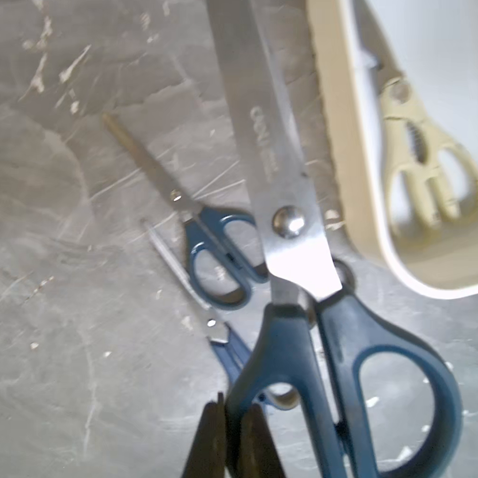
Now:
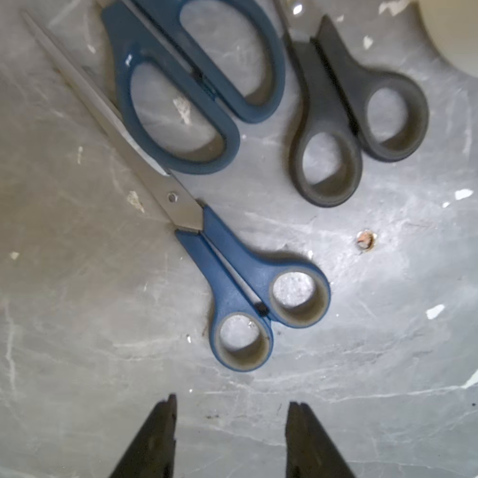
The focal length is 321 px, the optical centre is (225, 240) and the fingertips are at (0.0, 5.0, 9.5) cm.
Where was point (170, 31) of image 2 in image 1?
[218, 235]
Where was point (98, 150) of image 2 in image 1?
[169, 292]
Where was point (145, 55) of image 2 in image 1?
[203, 246]
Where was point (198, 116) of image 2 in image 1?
[229, 276]
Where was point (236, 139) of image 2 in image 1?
[249, 290]
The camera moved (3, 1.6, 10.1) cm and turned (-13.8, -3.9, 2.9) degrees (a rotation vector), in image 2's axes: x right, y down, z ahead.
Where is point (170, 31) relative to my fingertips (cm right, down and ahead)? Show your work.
In image 1: (218, 235)
Lens distortion: small, but non-square pixels can throw off triangulation
Depth by eye ≈ 11.9 cm
Right of the camera ≈ -2.1 cm
Down from the camera ≈ -7.3 cm
Offset = (right, down, depth) − fingertips = (-2.1, -7.3, 11.9) − (0.0, 5.0, 9.5) = (-2.1, -12.3, 2.4) cm
Is that point where the fingertips would close? no
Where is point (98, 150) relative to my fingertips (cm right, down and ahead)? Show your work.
In image 1: (169, 292)
Lens distortion: small
Without the rotation = (169, 292) rotated by (13.8, 3.9, -2.9) degrees = (193, 216)
Parallax in x = 193 − 98 = 95 px
Pixels from centre = 193 − 225 = -32 px
Depth = (focal length × move right − pixels from centre × move ahead) ÷ parallax = (321 × 3 − (-32) × 10.1) ÷ 95 = (963 − (-323.2)) ÷ 95 = 1286.2 ÷ 95 = 13.5 cm
Right of the camera ≈ -5.4 cm
Down from the camera ≈ -3.6 cm
Offset = (right, down, depth) − fingertips = (-5.4, -3.6, 13.5) − (0.0, 5.0, 9.5) = (-5.4, -8.6, 4.0) cm
Is that point where the fingertips would close? no
